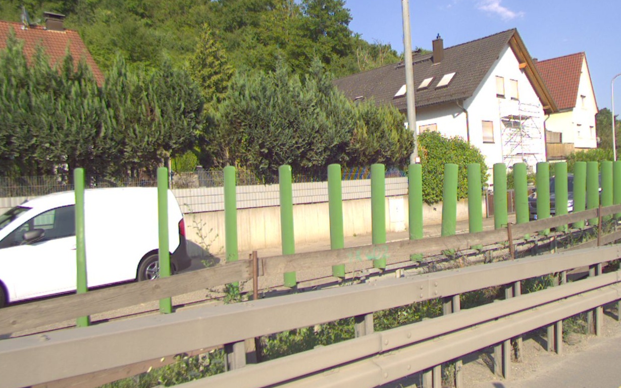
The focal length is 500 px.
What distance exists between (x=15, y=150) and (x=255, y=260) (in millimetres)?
5464

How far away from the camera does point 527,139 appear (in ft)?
109

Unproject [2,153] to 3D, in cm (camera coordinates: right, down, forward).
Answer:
(-613, -77, 1001)

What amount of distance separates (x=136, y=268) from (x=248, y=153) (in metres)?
5.19

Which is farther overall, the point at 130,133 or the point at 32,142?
the point at 130,133

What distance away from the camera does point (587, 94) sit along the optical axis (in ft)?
155

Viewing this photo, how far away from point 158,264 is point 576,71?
46967 mm

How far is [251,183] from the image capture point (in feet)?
47.1

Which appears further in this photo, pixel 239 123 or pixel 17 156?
pixel 239 123

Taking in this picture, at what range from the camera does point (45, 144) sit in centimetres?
1012

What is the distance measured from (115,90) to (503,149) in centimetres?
2525

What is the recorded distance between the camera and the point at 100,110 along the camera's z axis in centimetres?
1082

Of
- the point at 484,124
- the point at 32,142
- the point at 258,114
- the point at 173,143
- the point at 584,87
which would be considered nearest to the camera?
the point at 32,142

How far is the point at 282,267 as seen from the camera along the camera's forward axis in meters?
10.9

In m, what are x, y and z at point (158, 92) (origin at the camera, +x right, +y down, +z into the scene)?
(-3.61, -2.32, 11.91)

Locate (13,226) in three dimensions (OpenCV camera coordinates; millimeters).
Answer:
(-4534, 473, 7686)

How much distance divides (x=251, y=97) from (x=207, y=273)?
4.89 meters

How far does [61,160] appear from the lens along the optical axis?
1071 centimetres

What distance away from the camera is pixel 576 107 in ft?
145

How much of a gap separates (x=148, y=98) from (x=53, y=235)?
15.6ft

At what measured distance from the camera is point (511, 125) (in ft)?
103

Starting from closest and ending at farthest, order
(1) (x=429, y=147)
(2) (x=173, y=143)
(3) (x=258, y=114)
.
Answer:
(2) (x=173, y=143) < (3) (x=258, y=114) < (1) (x=429, y=147)

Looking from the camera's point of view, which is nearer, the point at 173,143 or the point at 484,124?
the point at 173,143
